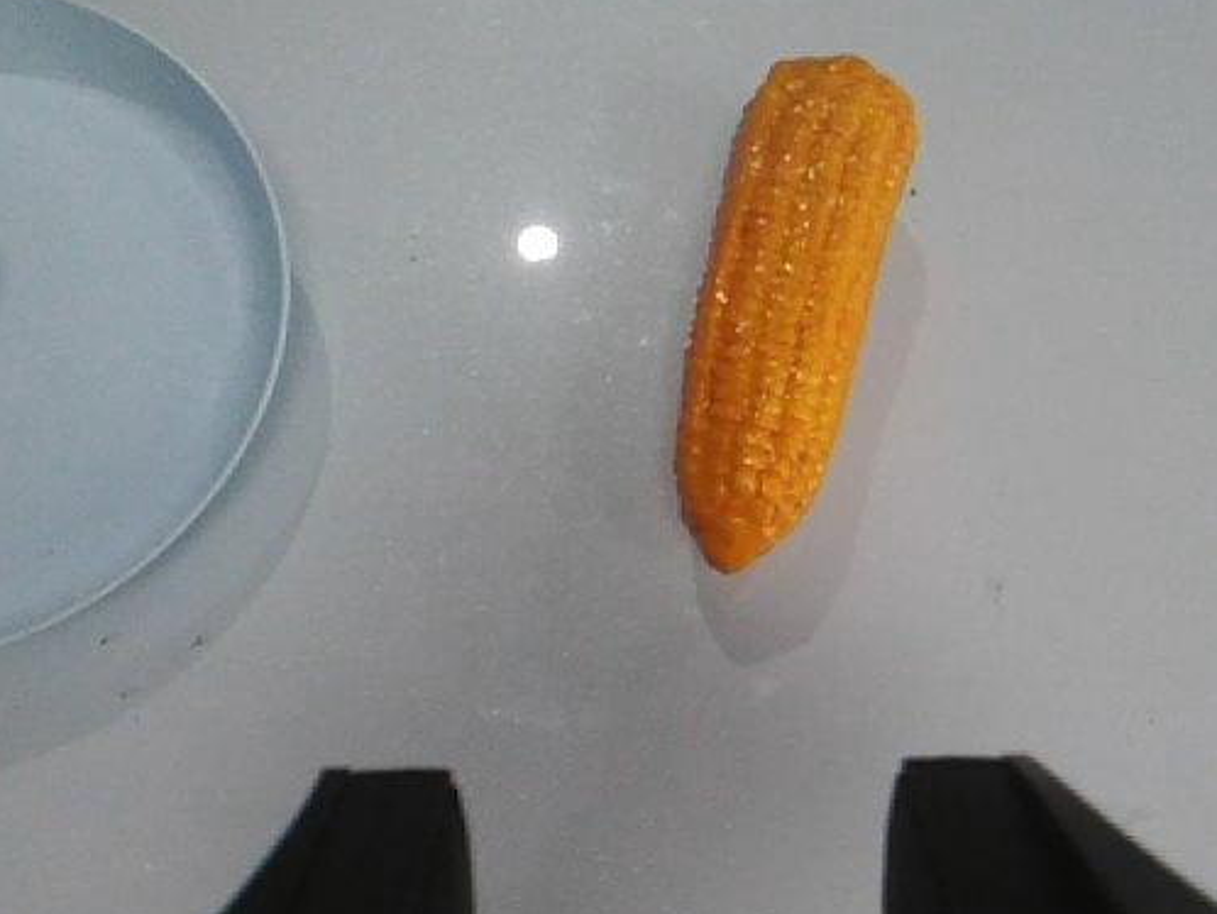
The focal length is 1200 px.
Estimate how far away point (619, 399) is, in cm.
32.1
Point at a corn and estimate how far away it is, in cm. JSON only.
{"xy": [829, 133], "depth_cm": 29.6}
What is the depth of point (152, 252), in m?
0.339
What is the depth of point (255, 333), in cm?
32.9
